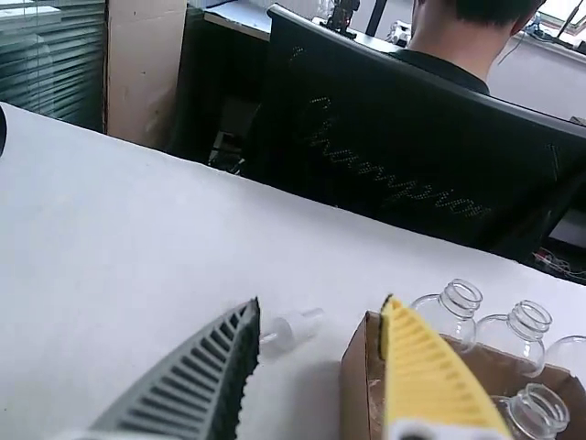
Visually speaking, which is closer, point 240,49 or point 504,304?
point 504,304

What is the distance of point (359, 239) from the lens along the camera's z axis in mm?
458

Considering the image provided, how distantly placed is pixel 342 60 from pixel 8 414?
455 mm

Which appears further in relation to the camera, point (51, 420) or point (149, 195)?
point (149, 195)

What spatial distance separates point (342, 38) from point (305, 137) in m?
0.155

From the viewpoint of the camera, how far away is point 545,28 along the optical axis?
194.5cm

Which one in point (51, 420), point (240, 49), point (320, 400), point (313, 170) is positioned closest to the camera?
point (51, 420)

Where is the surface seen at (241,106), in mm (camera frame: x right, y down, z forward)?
(-226, -484, 1758)

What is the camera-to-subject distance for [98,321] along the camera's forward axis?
0.278 m

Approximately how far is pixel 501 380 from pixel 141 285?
265mm

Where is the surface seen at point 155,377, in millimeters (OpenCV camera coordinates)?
(-29, 33, 87)

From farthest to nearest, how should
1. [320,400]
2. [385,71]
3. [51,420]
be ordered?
[385,71]
[320,400]
[51,420]

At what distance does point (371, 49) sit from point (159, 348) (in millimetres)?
391

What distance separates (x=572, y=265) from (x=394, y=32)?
152.4cm

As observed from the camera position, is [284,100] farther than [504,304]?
Yes

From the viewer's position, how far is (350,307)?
14.21 inches

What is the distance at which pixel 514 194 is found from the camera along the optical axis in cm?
57.0

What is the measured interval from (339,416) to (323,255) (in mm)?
172

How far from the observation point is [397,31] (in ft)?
4.837

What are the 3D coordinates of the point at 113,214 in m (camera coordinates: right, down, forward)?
(-0.162, -0.005, 0.373)

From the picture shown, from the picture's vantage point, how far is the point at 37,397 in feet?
0.742

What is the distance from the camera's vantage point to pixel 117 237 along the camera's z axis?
350 mm

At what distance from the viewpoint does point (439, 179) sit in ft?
1.871
